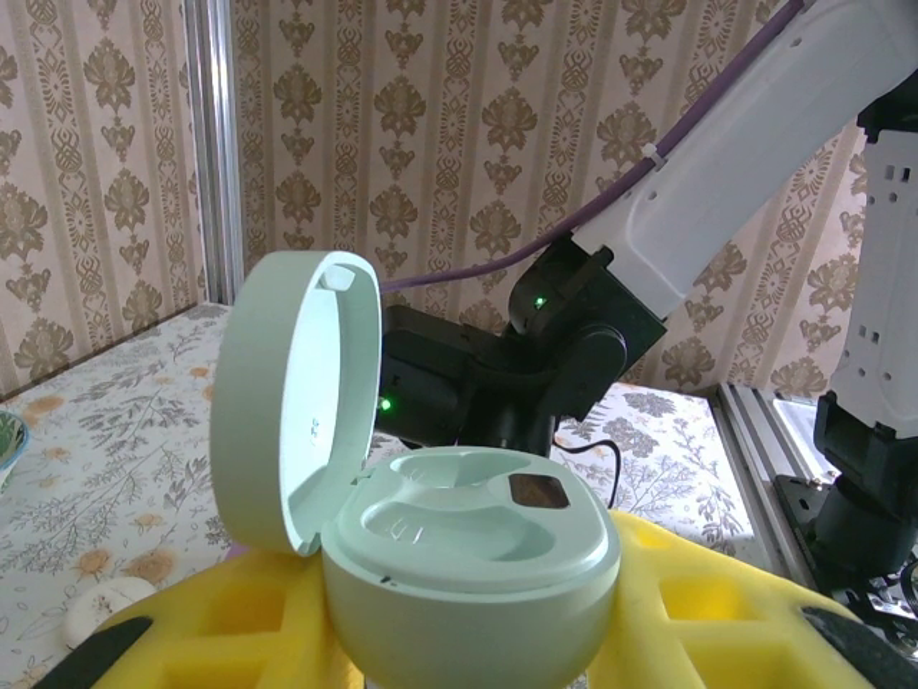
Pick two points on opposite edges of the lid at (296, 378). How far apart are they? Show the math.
Real size: about 4.1 cm
Edge pixels: (279, 550), (309, 252)
Apparent size = sqrt((309 - 279)^2 + (550 - 252)^2) = 300 px
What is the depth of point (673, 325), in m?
0.728
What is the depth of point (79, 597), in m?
0.352
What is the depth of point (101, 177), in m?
0.616
